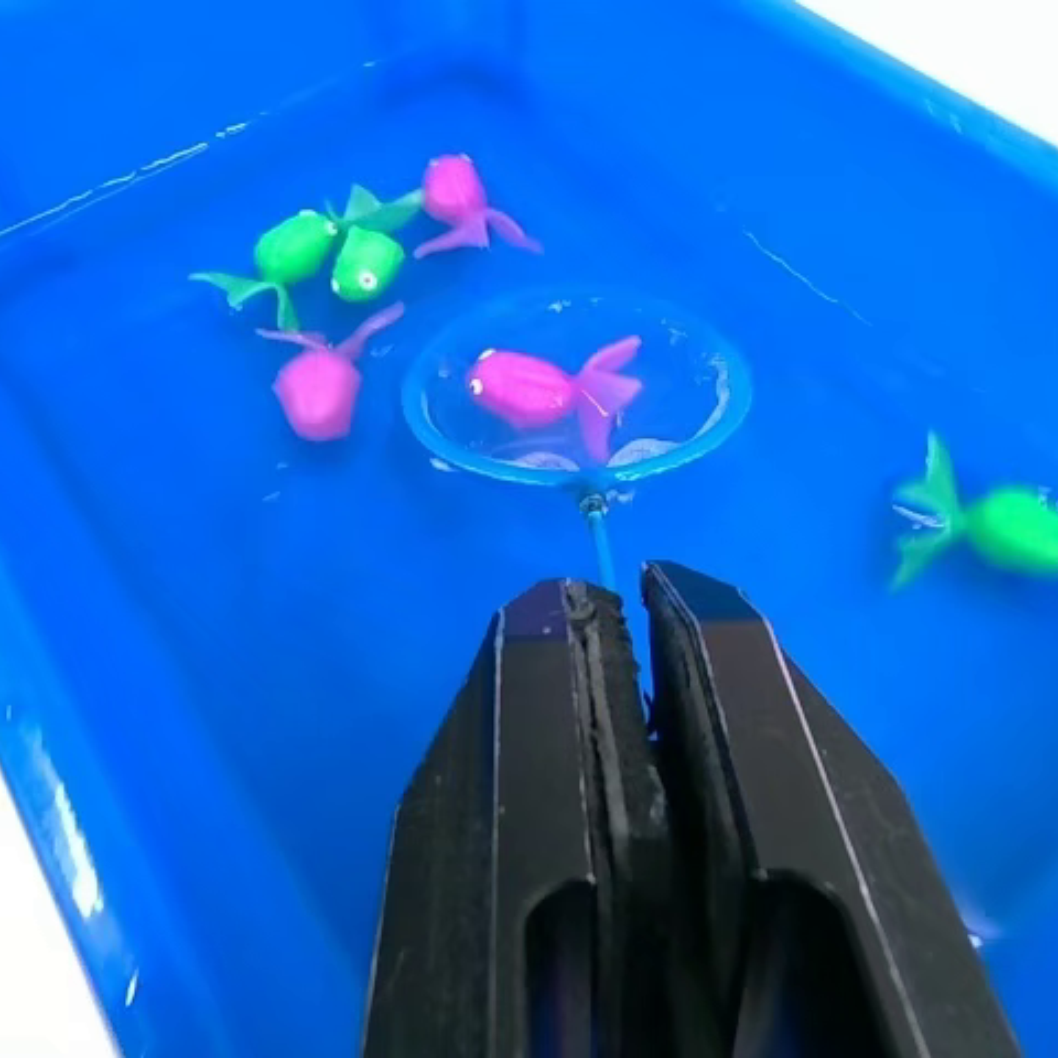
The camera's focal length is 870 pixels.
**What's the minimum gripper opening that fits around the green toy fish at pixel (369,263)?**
0.6 inches

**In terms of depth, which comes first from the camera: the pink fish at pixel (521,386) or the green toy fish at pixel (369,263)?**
the pink fish

